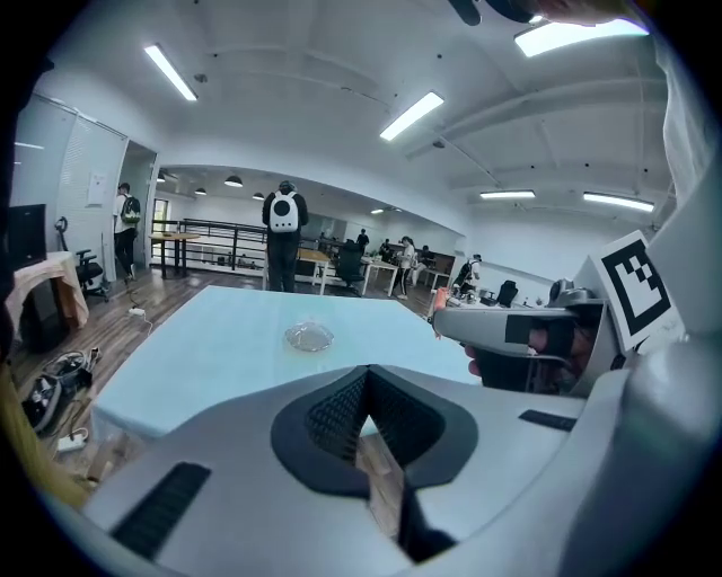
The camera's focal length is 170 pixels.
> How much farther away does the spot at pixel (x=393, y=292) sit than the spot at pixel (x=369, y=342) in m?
3.5 metres
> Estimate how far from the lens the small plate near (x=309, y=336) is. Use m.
0.6 metres
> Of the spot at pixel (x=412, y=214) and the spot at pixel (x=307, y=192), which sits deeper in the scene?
The spot at pixel (x=307, y=192)
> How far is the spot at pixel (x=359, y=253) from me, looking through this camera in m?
3.4 metres
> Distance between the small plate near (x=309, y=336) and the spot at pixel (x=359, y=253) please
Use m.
3.0 metres
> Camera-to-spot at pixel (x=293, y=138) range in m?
2.4 metres
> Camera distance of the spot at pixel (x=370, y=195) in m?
3.3 metres
